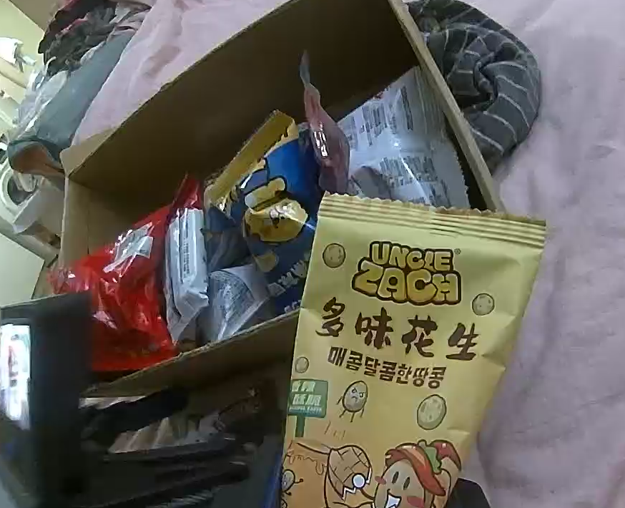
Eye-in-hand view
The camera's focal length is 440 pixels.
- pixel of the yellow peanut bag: x=403, y=389
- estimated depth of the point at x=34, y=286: 2.371 meters
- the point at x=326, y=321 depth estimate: 0.091 meters
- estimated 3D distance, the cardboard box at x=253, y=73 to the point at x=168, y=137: 0.084 meters
